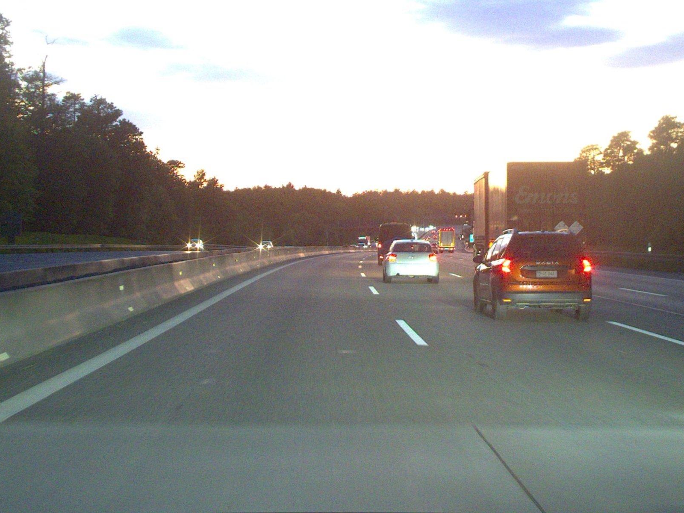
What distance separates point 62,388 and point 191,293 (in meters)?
21.1

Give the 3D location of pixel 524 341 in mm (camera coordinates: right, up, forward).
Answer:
(2765, -1278, 22269)

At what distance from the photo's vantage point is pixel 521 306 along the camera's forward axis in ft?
80.9

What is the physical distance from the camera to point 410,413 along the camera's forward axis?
1284 cm

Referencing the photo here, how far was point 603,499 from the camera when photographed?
878cm

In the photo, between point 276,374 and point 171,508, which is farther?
point 276,374

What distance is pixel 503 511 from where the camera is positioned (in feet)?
27.3

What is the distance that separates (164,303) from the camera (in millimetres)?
30395

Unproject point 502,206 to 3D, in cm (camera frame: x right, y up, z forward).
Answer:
(601, 184, 5482)

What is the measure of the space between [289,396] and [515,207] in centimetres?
3497

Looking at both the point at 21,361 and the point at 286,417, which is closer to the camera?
the point at 286,417

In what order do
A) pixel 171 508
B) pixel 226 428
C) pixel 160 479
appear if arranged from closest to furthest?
pixel 171 508, pixel 160 479, pixel 226 428

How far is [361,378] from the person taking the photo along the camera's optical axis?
15958 millimetres

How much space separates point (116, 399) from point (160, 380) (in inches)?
72.8

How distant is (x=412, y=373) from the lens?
16697 mm

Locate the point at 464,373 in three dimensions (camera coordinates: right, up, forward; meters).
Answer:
(1.40, -1.33, 16.74)

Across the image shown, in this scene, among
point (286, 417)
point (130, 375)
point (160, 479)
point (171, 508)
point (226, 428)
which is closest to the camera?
point (171, 508)

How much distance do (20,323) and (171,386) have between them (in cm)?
338

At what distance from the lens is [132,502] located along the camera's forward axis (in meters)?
8.51

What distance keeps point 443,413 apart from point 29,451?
3.94 m

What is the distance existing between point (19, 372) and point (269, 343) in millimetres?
5557

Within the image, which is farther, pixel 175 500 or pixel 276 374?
pixel 276 374

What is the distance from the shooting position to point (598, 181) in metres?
46.0
